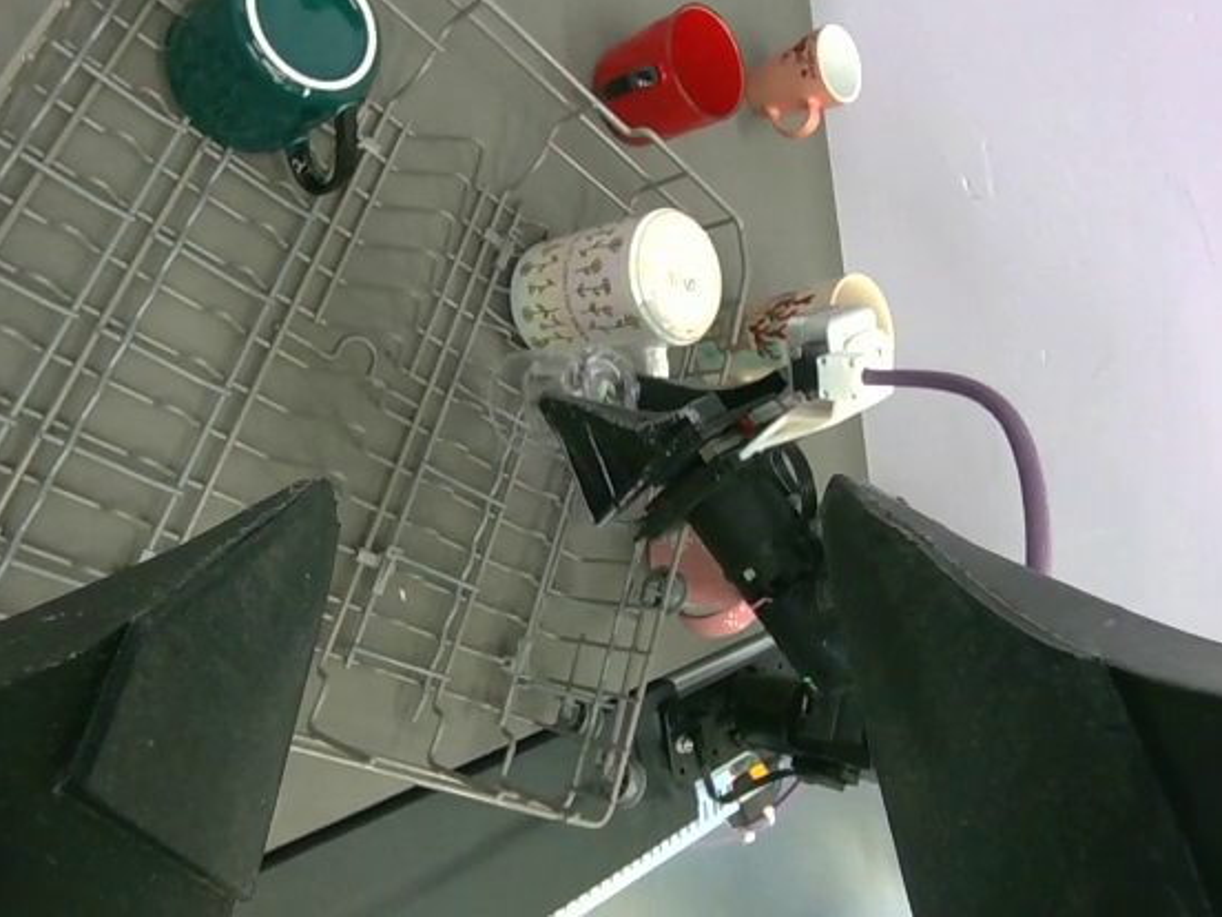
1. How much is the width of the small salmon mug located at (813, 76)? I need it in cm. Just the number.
6.7
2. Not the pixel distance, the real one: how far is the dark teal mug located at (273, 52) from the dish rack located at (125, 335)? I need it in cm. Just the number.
16.2
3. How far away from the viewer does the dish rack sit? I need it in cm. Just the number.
44.1
